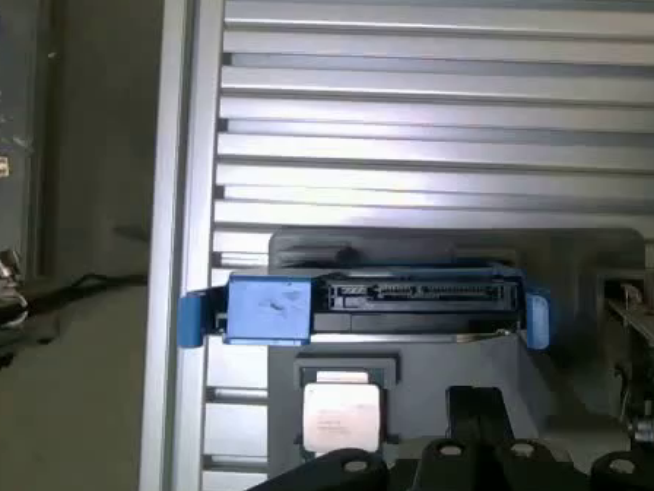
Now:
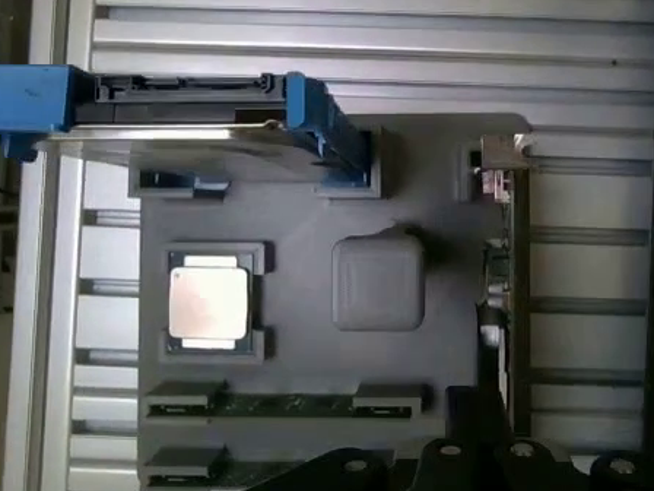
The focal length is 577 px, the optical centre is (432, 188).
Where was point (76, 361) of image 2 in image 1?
[204, 467]
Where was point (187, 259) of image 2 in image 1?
[319, 374]
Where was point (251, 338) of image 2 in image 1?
[382, 449]
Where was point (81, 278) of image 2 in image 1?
[208, 386]
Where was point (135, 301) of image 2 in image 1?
[263, 409]
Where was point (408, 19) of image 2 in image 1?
[524, 134]
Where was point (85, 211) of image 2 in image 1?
hidden
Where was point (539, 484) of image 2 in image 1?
on the gripper
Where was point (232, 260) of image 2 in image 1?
[364, 376]
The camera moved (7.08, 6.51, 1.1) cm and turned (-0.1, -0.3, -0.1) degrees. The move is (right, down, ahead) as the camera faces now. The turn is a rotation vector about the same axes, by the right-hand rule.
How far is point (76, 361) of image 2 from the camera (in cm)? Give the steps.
In image 1: (204, 467)
Lens distortion: small
Corrected for the turn = (204, 467) rotated by (0.1, 0.3, 0.1) degrees = (207, 465)
Parallax in x = 207 - 76 = 131 px
Pixels from centre = 207 - 432 = -225 px
Depth = (focal length * move right - pixels from centre * move ahead) / parallax = (577 * 7.08 - (-225) * 1.1) / 131 = (4085.16 - (-247.5)) / 131 = 4332.66 / 131 = 33.1 cm
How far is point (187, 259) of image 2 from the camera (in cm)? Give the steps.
In image 1: (319, 374)
Lens distortion: small
Corrected for the turn = (319, 374) rotated by (0.1, 0.3, 0.1) degrees = (322, 373)
Parallax in x = 322 - 187 = 135 px
Pixels from centre = 322 - 432 = -110 px
Depth = (focal length * move right - pixels from centre * move ahead) / parallax = (577 * 7.08 - (-110) * 1.1) / 135 = (4085.16 - (-121)) / 135 = 4206.16 / 135 = 31.2 cm
